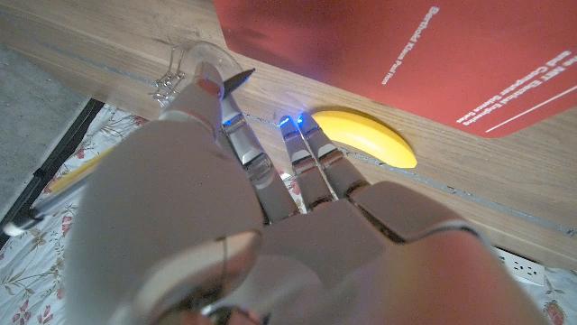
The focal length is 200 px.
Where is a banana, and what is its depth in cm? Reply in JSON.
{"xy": [349, 129], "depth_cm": 24.6}
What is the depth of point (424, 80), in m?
0.138
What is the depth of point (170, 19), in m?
0.228
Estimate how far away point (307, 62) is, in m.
0.162
